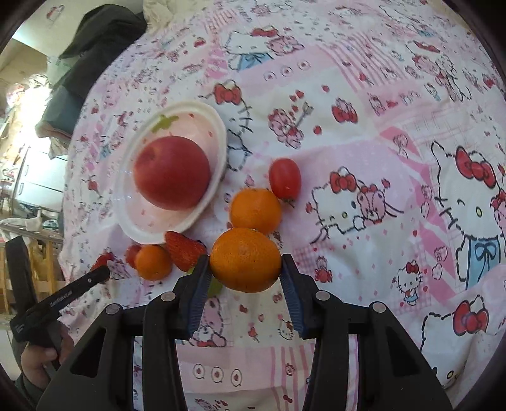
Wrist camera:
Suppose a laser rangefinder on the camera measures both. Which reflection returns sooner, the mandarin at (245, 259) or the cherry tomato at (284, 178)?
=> The mandarin
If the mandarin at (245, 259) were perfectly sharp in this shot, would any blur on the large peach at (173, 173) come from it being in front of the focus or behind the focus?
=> Behind the focus
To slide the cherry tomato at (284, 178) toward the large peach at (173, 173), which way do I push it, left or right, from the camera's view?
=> Left
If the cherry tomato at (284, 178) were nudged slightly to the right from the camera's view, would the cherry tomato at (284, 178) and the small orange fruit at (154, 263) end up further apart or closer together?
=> Further apart
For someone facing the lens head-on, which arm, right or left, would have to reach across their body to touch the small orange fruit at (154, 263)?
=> Left
